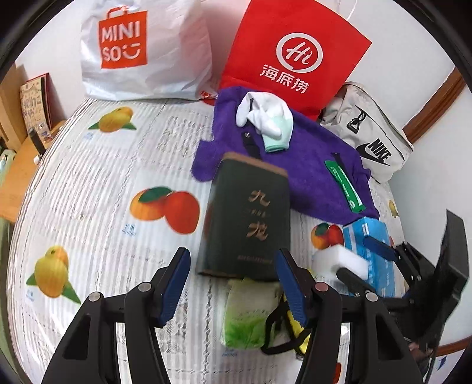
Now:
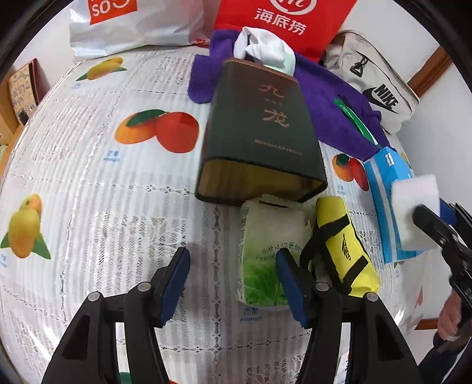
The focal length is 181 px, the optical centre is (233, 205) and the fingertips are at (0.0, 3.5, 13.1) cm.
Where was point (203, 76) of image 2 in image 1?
[205, 161]
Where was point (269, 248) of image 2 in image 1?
[246, 312]
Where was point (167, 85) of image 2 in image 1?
[173, 156]
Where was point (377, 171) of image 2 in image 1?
[353, 238]
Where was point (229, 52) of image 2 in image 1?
[232, 119]
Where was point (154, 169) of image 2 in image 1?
[163, 246]
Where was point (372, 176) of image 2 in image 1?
[348, 241]
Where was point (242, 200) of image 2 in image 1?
[229, 277]
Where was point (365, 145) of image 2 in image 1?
[345, 215]
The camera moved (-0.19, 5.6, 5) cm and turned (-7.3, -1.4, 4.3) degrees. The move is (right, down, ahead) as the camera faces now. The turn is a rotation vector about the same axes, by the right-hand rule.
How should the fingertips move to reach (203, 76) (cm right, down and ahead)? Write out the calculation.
Same point in image 1: (205, 161)
Lens distortion: too large to triangulate
Estimated depth ≈ 14.5 cm
Right of the camera ≈ -2.9 cm
Down from the camera ≈ -12.8 cm
Offset = (right, down, depth) - fingertips = (-2.9, -12.8, 14.5) - (0.0, 3.5, 13.1) = (-2.9, -16.3, 1.4) cm
Between the fingers? no
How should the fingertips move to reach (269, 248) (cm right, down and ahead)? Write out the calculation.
Same point in image 1: (246, 312)
Lens distortion: too large to triangulate
Estimated depth ≈ 11.6 cm
Right of the camera ≈ 2.4 cm
Down from the camera ≈ 2.9 cm
Offset = (right, down, depth) - fingertips = (2.4, 2.9, 11.6) - (0.0, 3.5, 13.1) = (2.4, -0.6, -1.5) cm
Between the fingers? maybe
